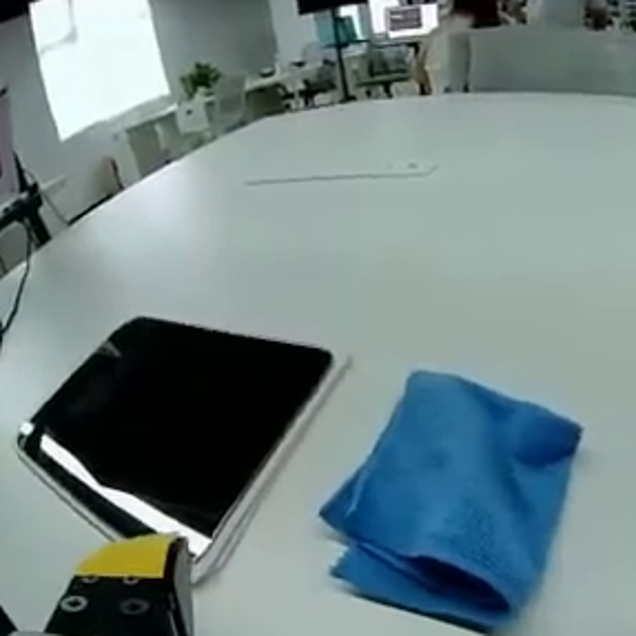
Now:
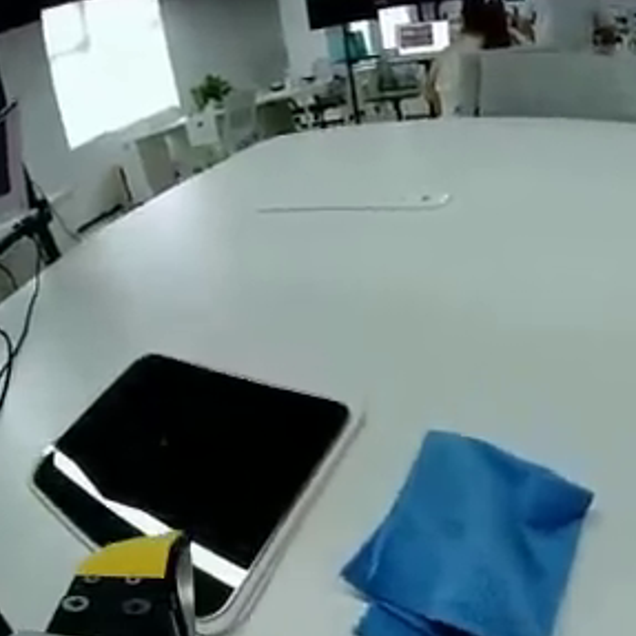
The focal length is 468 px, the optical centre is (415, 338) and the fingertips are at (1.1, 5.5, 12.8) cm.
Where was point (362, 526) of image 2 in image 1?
[343, 467]
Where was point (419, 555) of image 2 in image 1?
[402, 493]
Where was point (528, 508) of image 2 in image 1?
[516, 442]
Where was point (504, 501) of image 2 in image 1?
[490, 436]
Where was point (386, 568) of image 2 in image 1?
[367, 506]
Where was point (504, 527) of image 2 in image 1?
[492, 461]
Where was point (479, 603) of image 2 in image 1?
[465, 537]
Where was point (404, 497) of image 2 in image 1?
[387, 437]
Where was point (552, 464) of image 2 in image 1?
[540, 401]
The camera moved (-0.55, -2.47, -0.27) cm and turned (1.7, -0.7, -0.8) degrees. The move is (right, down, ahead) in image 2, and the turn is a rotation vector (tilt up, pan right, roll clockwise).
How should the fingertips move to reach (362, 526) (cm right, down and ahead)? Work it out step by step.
In image 1: (343, 467)
Lens distortion: too large to triangulate
Depth by eye: about 21.6 cm
Right of the camera: about -2.6 cm
Down from the camera: about 9.2 cm
From the fingertips = (right, down, depth) - fingertips = (-2.6, 9.2, 21.6) - (1.1, 5.5, 12.8) = (-3.7, 3.7, 8.8) cm
Would closing now pinch that exact spot? no
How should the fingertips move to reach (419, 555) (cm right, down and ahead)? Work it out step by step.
In image 1: (402, 493)
Lens distortion: too large to triangulate
Depth by eye: about 18.2 cm
Right of the camera: about 0.2 cm
Down from the camera: about 9.1 cm
From the fingertips = (right, down, depth) - fingertips = (0.2, 9.1, 18.2) - (1.1, 5.5, 12.8) = (-0.9, 3.6, 5.4) cm
Would closing now pinch that exact spot? no
